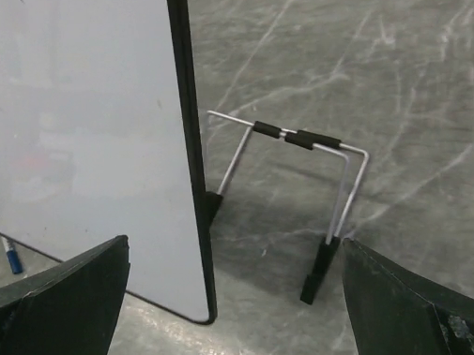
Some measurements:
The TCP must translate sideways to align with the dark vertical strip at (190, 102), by 19 mm to the left.
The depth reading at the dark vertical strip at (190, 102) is 157 mm.
